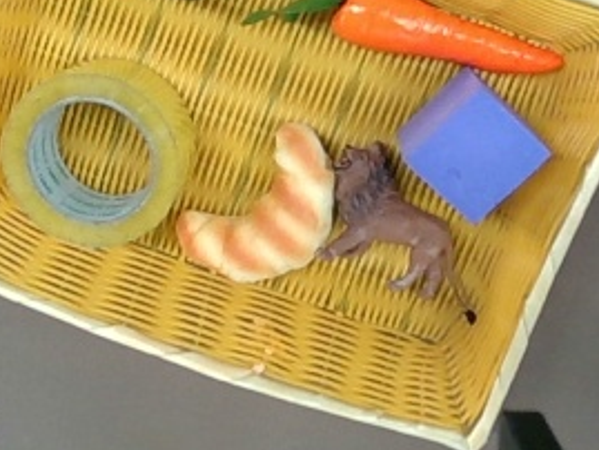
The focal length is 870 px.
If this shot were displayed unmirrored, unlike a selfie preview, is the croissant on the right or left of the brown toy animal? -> Left.
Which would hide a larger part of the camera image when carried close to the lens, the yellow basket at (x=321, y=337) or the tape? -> The yellow basket.
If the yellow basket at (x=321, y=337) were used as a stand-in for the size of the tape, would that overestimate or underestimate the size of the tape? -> Overestimate.
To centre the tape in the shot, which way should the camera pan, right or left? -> Left.
